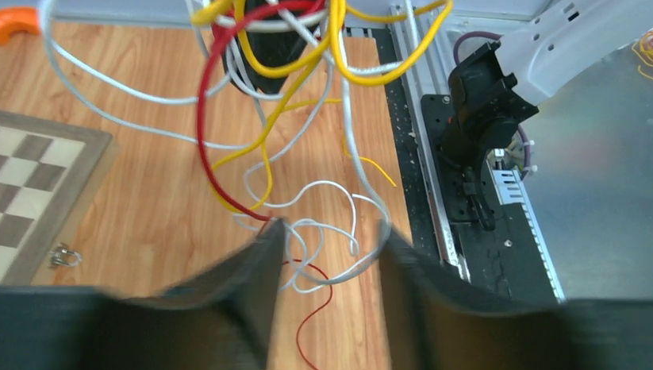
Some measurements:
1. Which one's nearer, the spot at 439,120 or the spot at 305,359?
The spot at 305,359
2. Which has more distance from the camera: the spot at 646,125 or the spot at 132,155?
The spot at 646,125
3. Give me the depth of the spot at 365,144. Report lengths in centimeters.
46.2 cm
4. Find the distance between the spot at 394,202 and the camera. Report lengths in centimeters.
42.3 cm
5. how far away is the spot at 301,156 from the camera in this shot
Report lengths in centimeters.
44.2 cm
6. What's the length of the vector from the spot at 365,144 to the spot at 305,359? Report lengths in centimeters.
26.9 cm
